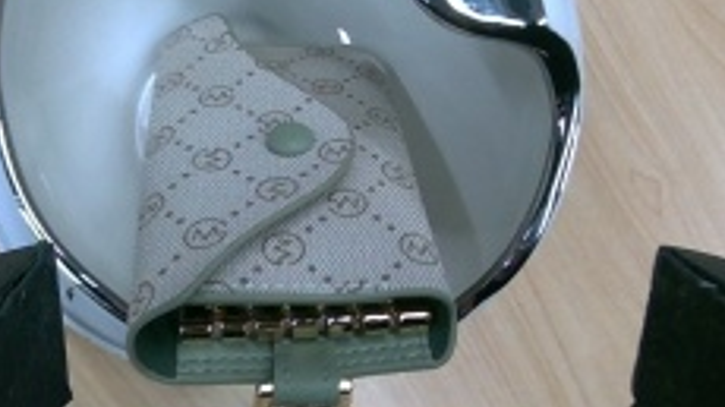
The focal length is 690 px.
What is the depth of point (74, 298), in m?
0.20
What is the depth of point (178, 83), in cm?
15.9
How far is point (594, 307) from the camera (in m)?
0.26
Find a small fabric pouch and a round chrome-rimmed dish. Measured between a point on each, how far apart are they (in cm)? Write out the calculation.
Small fabric pouch: at (291, 298), depth ≈ 12.2 cm
Round chrome-rimmed dish: at (468, 20), depth ≈ 12.2 cm
Gap across the image ≈ 5.9 cm
Depth gap = 12.2 − 12.2 = 0.0 cm
Straight-line distance = √(gap across the image² + depth gap²) = √(5.9² + 0.0²) = 5.9 cm
